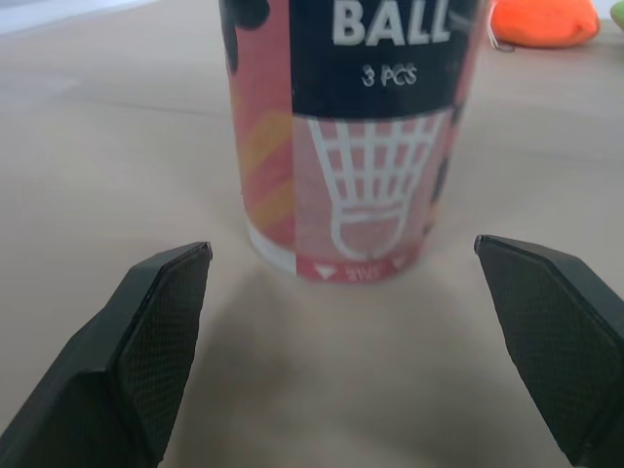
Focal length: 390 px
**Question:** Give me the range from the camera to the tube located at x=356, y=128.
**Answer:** Approximately 8 centimeters.

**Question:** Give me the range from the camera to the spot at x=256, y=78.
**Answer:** Approximately 8 centimeters.

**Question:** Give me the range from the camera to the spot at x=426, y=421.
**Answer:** Approximately 8 centimeters.

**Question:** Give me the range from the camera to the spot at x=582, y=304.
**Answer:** Approximately 6 centimeters.

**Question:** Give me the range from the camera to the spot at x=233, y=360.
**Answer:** Approximately 9 centimeters.

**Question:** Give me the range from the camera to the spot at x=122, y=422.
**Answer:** Approximately 6 centimeters.

